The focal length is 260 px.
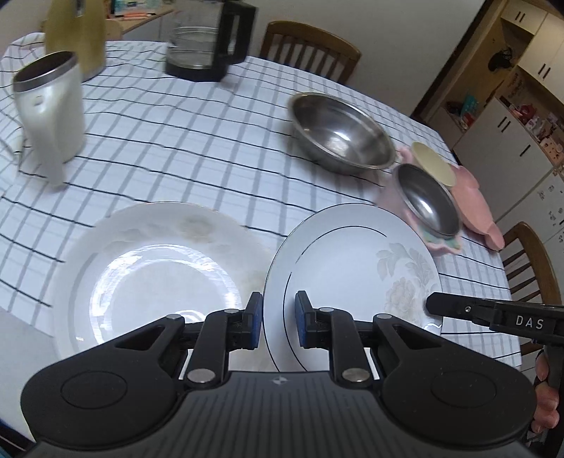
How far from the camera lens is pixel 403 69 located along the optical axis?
104.4 centimetres

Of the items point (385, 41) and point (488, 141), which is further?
point (488, 141)

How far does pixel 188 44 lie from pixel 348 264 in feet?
1.495

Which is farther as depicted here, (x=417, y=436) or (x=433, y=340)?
(x=433, y=340)

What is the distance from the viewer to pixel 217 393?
0.053m

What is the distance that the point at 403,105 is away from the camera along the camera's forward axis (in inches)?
48.27

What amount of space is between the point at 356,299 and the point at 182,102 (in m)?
0.389

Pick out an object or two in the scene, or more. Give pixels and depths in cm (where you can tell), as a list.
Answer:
- white plate (154, 275): 21.6 cm
- jug (49, 109)

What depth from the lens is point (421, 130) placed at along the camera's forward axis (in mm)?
630

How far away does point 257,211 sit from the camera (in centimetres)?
30.1

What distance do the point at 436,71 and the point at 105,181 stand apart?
59.08 inches

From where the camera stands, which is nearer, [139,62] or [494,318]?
[494,318]

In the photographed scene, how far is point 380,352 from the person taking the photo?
81 mm

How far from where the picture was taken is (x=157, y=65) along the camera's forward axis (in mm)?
425

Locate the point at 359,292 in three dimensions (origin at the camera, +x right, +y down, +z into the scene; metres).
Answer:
(0.059, 0.043, 0.187)

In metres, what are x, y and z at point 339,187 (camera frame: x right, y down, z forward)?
(0.086, -0.067, 0.368)

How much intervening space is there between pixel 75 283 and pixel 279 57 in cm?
124.0

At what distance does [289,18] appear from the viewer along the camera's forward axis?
2.919ft
